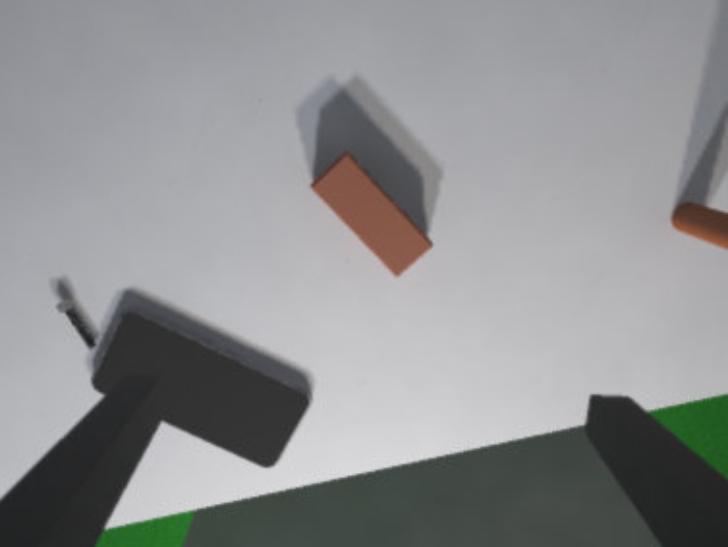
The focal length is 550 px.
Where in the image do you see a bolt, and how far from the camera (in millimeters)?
[76,321], 362 millimeters

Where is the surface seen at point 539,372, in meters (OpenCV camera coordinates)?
(0.121, 0.067, 0.393)

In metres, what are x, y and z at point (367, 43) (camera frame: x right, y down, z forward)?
(0.002, -0.140, 0.321)

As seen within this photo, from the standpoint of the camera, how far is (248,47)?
319 mm

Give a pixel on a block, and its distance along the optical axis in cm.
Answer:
(371, 213), 32.9 cm

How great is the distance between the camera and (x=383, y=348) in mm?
383

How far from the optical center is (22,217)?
1.133 ft

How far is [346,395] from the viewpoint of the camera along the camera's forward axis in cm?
39.3

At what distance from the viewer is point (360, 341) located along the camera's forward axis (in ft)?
1.25

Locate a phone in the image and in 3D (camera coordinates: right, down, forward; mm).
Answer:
(207, 387), at (-108, 77, 378)

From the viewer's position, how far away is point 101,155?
13.19 inches

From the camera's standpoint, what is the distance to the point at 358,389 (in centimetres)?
39.2

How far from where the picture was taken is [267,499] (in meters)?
0.92
